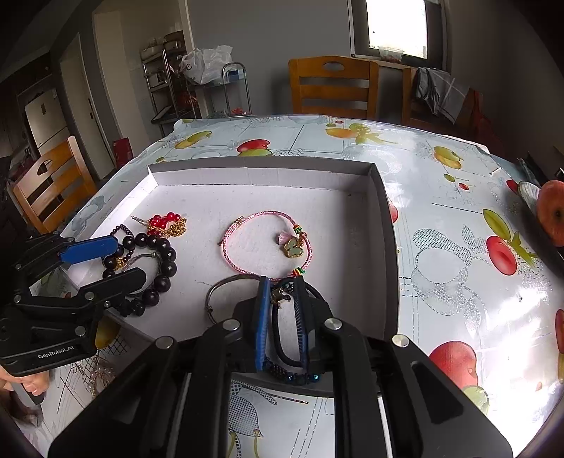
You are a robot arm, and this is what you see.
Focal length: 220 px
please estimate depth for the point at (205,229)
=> 20.1 cm.
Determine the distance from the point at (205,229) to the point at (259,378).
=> They're about 14.3 cm apart.
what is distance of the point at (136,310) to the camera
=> I'd estimate 13.2 cm.
